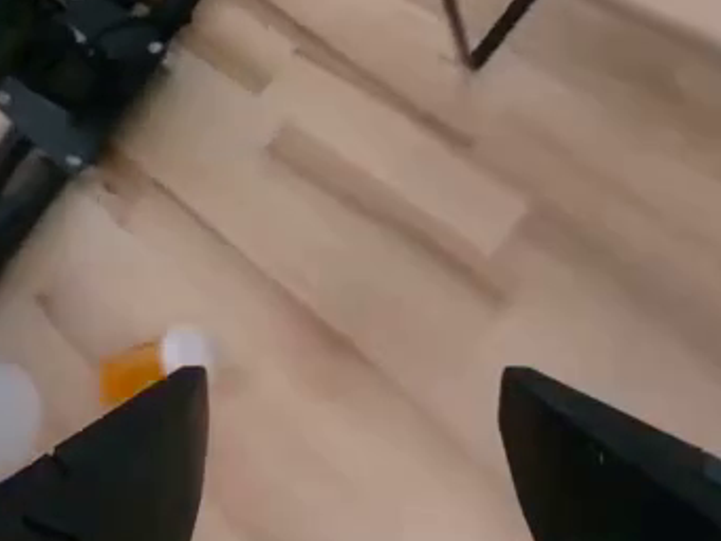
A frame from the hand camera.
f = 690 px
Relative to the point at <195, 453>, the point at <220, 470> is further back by 34.8 cm.
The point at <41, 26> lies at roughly 46.2 cm from the camera.
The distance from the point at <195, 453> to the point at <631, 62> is 40.2 cm.
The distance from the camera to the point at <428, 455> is 40.4 cm.
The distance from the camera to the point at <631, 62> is 42.1 cm.
